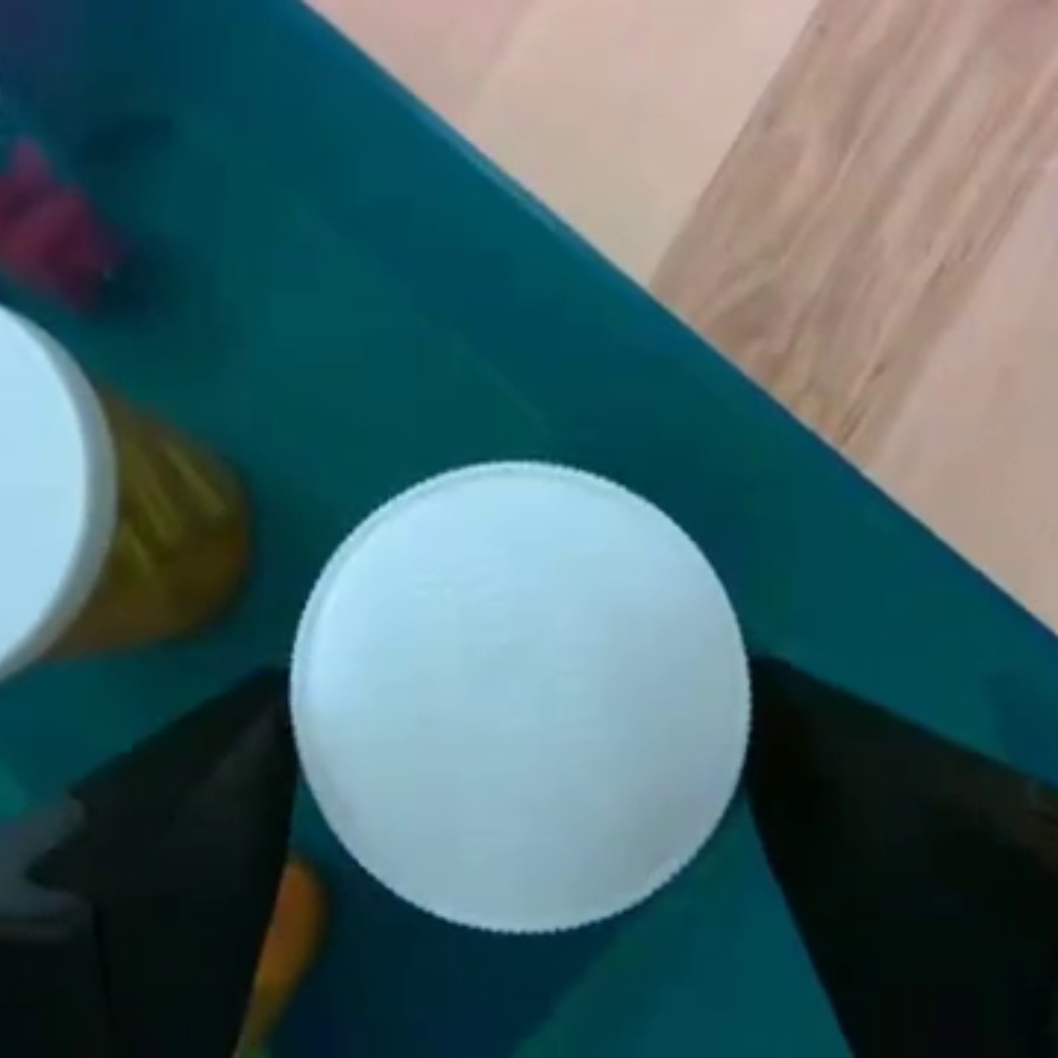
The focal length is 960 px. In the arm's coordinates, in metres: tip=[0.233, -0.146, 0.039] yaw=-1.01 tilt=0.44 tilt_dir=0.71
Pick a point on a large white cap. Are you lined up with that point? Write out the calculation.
Large white cap: pixel (521, 692)
Where the gripper would land: (510, 704)
Error right in the image ≈ 0.001 m
Error up in the image ≈ 0.003 m
Image right, in the arm's axes = (cos(yaw), sin(yaw)) = (cos(-1.01), sin(-1.01)) = (0.532, -0.847)
Image up, in the arm's axes = (-sin(yaw), cos(yaw)) = (0.847, 0.532)
Move = error right × image right + error up × image up = 0.001 × (0.532, -0.847) + 0.003 × (0.847, 0.532) = (0.003, 0.001) m
New position = tip + move = (0.233, -0.146) + (0.003, 0.001) = (0.236, -0.145) m
Distance to move = √(0.003² + 0.001²) = 0.003 m
Lined up (within 0.02 m)? 0.003 < 0.02, so yes
